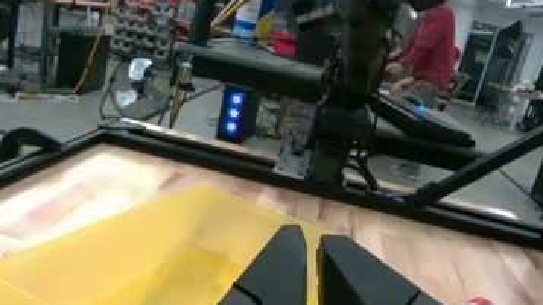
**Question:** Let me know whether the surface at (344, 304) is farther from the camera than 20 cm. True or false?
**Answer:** false

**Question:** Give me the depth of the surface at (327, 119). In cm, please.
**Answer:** I'd say 71.0 cm.

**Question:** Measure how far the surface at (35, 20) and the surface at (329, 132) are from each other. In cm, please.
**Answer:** Close to 390.3 cm.

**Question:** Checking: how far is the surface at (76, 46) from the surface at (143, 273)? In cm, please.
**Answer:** Roughly 368.0 cm.

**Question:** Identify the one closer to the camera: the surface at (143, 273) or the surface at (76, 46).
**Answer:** It's the surface at (143, 273).

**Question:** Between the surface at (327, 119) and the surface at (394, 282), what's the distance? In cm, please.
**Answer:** About 63.9 cm, straight-line.

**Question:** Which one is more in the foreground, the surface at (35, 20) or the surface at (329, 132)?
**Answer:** That's the surface at (329, 132).

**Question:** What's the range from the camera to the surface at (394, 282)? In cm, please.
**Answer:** 7.7 cm from the camera.

